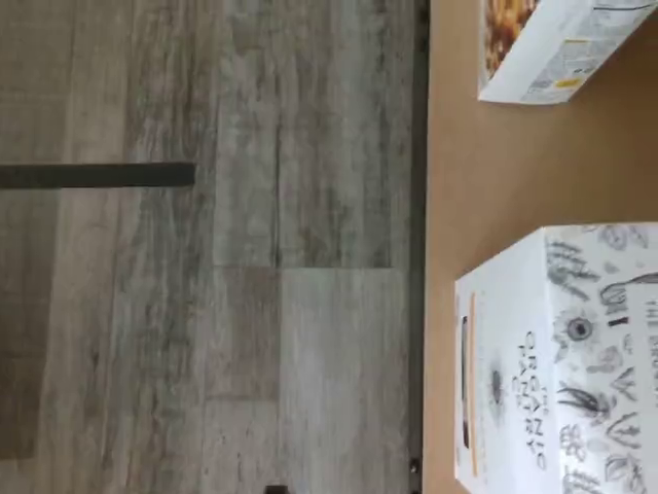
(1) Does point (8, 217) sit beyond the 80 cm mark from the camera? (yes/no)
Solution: no
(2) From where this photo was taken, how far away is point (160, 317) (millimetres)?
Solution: around 462 mm
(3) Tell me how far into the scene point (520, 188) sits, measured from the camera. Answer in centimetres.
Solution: around 40.0 cm
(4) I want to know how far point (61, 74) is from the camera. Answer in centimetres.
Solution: around 49.1 cm
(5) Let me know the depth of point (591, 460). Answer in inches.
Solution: around 7.8 in
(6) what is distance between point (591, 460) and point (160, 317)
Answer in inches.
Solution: around 13.4 in
